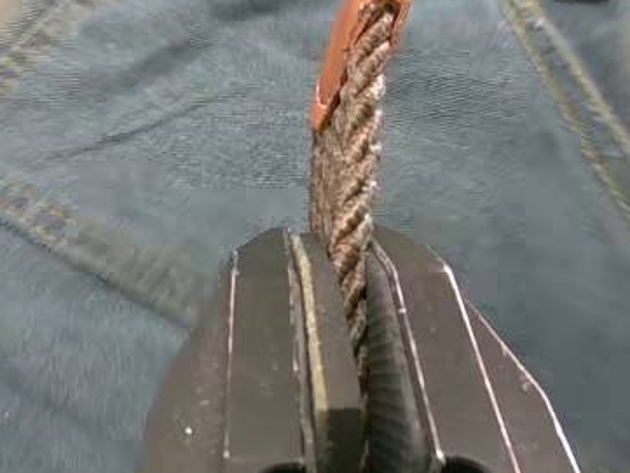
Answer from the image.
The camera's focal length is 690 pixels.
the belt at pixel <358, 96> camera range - 9 centimeters
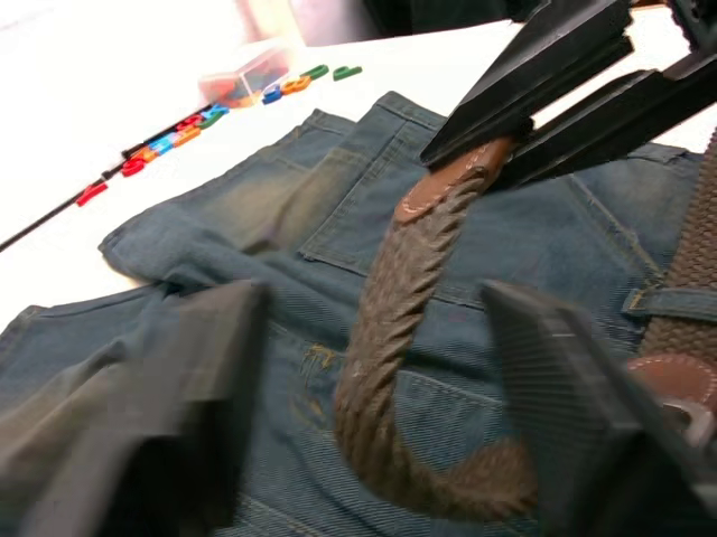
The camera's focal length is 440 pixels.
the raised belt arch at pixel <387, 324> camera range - 9 centimeters
